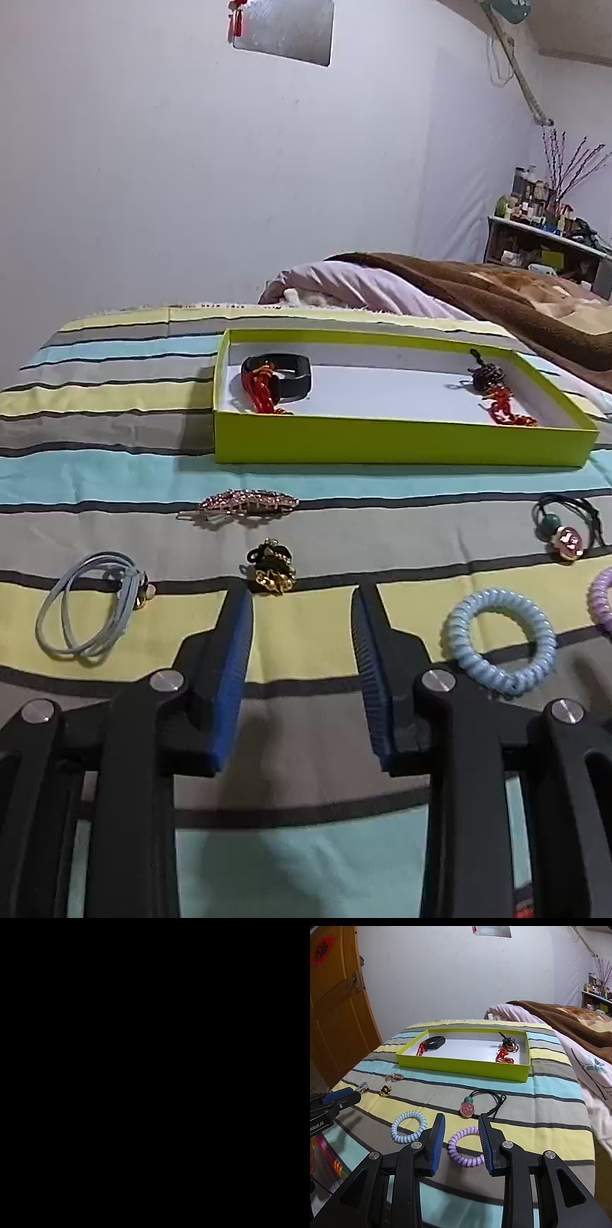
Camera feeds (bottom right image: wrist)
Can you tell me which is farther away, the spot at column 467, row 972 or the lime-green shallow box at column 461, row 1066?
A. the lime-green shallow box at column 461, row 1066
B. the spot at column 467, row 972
B

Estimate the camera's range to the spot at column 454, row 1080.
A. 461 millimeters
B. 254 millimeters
B

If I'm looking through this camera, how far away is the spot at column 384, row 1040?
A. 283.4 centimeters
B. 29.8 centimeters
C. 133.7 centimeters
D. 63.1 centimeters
C

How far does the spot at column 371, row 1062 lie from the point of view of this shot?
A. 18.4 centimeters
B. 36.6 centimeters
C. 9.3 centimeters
B

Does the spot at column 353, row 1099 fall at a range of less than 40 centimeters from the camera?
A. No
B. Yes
B

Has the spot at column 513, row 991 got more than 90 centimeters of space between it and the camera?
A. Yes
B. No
A

